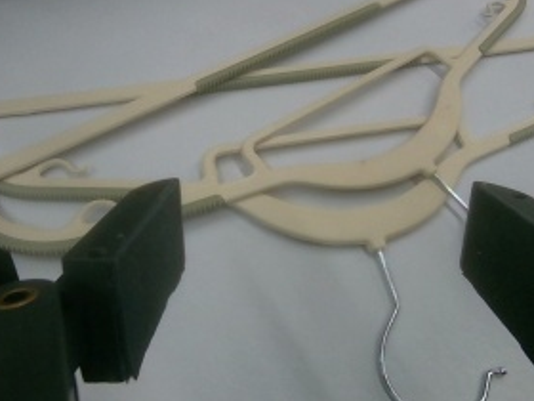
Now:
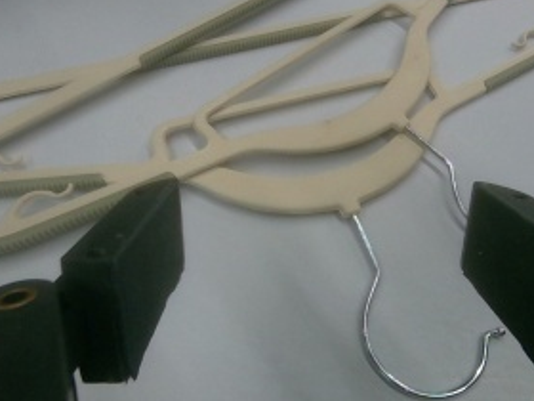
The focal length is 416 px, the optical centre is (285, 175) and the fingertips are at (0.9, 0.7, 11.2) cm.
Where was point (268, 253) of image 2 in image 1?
[300, 279]
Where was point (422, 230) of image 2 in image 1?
[440, 270]
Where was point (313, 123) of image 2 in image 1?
[349, 161]
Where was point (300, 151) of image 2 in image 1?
[335, 187]
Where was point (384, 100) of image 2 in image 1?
[415, 145]
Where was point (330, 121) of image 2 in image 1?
[365, 160]
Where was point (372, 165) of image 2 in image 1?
[400, 206]
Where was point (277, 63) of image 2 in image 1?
[321, 100]
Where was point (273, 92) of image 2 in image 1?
[316, 127]
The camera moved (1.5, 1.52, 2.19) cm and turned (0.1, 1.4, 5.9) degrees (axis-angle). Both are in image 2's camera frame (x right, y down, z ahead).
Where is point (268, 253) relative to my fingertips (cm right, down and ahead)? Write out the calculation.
In image 1: (300, 279)
Lens distortion: small
Without the rotation = (300, 279) rotated by (-0.1, -1.4, -5.9) degrees = (300, 278)
Shift in x = 300 - 268 = 32 px
Pixels from centre = 300 - 285 = 15 px
Depth = (focal length × move right - pixels from centre × move ahead) / shift = (416 × 1.5 - 15 × 2.19) / 32 = (624 - 32.85) / 32 = 591.15 / 32 = 18.5 cm
Right of the camera = (x - centre x) × depth / focal length = (268 - 285) × 18.5 / 416 = -0.8 cm
Down from the camera = (y - centre y) × depth / focal length = (253 - 175) × 18.5 / 416 = 3.5 cm
From the fingertips = (right, down, depth) - fingertips = (-0.8, 3.5, 18.5) - (0.9, 0.7, 11.2) = (-1.7, 2.8, 7.3) cm
Between the fingers? no
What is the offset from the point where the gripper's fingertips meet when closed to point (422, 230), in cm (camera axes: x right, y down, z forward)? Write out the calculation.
In image 1: (440, 270)
Lens distortion: small
Without the rotation = (440, 270) rotated by (-0.1, -1.4, -5.9) degrees = (437, 254)
Shift in y = 254 - 230 = 24 px
Pixels from centre = 254 - 175 = 79 px
Depth = (focal length × move down - pixels from centre × move ahead) / shift = (416 × 1.52 - 79 × 2.19) / 24 = (632.32 - 173.01) / 24 = 459.31 / 24 = 19.1 cm
Right of the camera = (x - centre x) × depth / focal length = (422 - 285) × 19.1 / 416 = 6.3 cm
Down from the camera = (y - centre y) × depth / focal length = (230 - 175) × 19.1 / 416 = 2.5 cm
From the fingertips = (right, down, depth) - fingertips = (6.3, 2.5, 19.1) - (0.9, 0.7, 11.2) = (5.4, 1.8, 7.9) cm
Between the fingers? no
